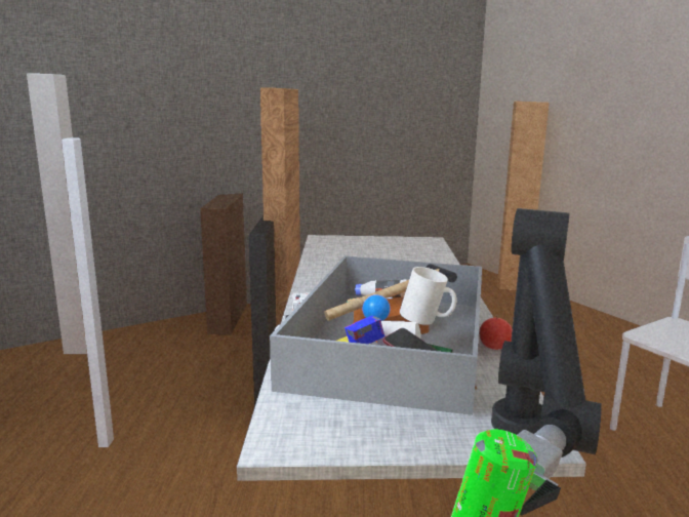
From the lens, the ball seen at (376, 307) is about 1.31 metres away.
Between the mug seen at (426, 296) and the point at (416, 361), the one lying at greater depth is the mug seen at (426, 296).
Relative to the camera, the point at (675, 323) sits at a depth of 2.52 metres.
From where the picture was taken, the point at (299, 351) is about 1.13 metres away.
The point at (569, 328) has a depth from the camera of 0.88 metres.
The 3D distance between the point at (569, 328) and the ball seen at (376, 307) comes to 0.51 metres.
